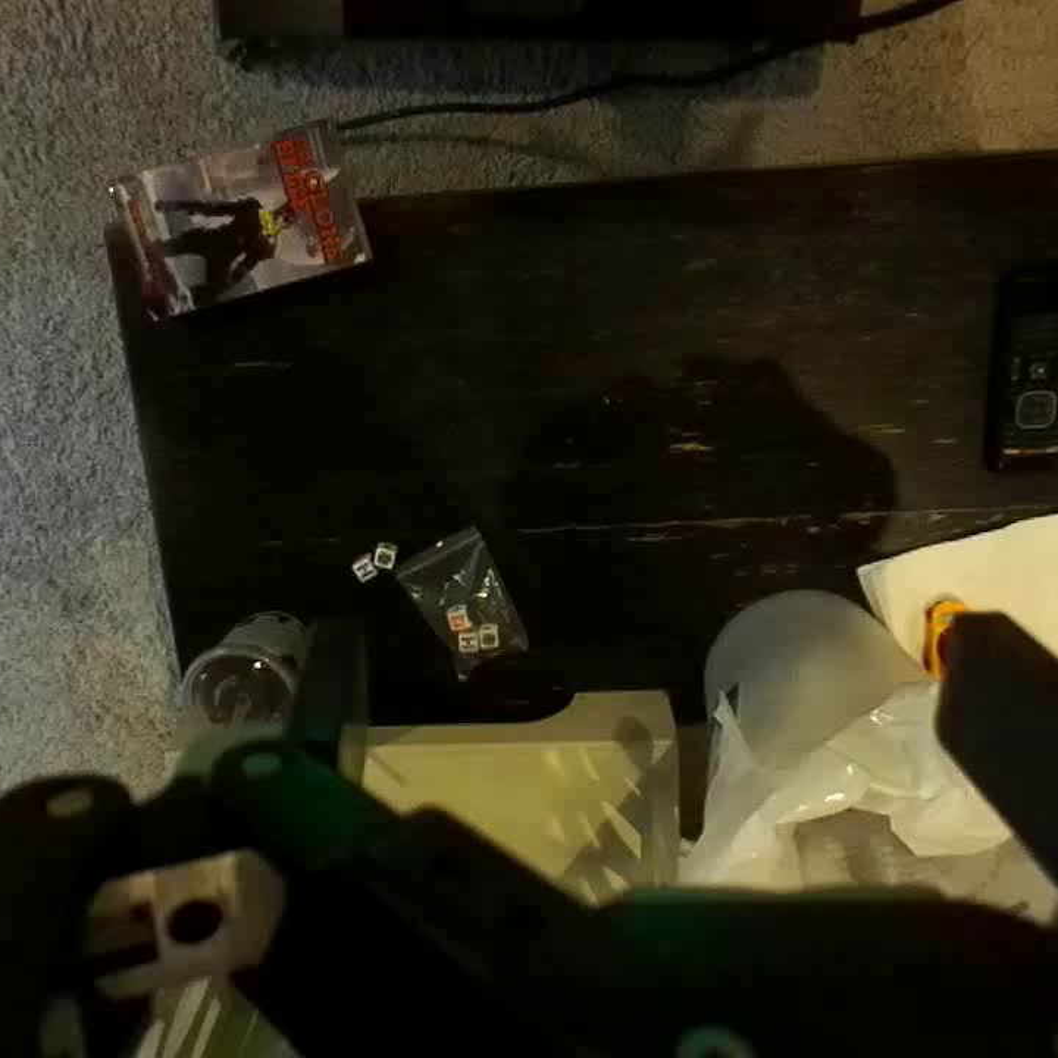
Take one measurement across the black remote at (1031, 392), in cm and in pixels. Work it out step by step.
Actual size ~ 15.2 cm
Opposite edges: (1025, 464), (1042, 264)
Size in pixels = sqrt((1042 - 1025)**2 + (464 - 264)**2) = 201 px
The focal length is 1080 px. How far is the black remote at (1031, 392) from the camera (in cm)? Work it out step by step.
Depth = focal length * actual size / size in pixels = 1080 * 15.2 / 201 = 81.7 cm
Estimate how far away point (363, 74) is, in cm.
117.7
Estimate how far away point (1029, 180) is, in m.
0.78
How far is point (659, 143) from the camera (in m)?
1.17
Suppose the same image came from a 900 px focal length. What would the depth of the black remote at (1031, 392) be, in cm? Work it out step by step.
Depth = focal length * actual size / size in pixels = 900 * 15.2 / 201 = 68.1 cm
